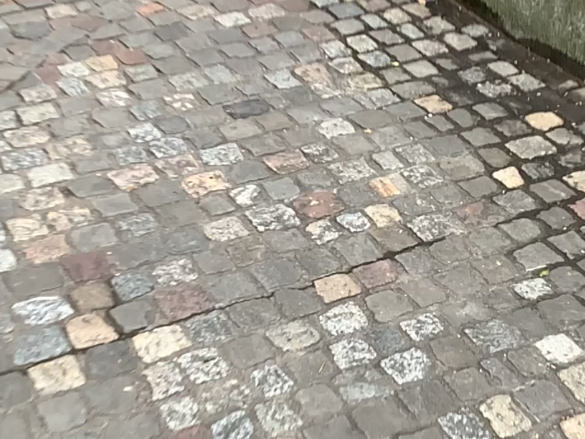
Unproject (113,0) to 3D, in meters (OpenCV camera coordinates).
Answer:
(-0.61, -0.75, 3.64)

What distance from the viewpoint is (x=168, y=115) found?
2961mm

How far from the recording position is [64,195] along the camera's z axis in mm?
2614

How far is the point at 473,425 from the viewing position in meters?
1.95

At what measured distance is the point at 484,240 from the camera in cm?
247

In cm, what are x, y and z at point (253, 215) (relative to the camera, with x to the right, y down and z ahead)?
(-9, -1, 254)

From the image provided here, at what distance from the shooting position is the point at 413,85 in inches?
123

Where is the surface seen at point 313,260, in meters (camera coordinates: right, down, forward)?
(0.05, 0.09, 2.39)

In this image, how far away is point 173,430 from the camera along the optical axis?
194 centimetres

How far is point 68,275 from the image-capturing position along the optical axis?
2.33 meters

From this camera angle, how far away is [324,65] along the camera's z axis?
3.22 metres

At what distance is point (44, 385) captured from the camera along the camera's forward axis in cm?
204
